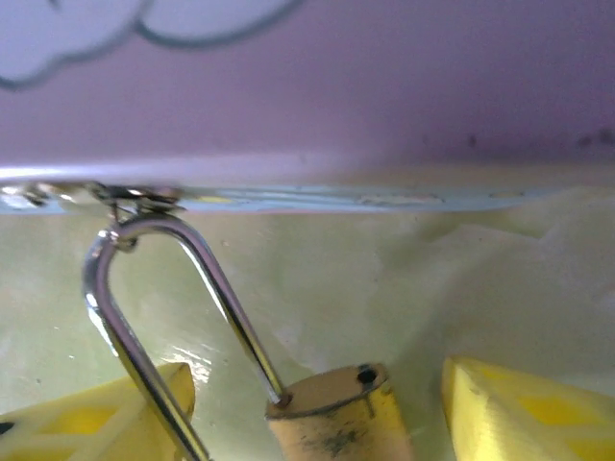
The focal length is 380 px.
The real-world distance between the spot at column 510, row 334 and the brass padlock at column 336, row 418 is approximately 50 mm.
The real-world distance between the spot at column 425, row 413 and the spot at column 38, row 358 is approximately 122 mm.
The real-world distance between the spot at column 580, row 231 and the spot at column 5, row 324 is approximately 175 mm.
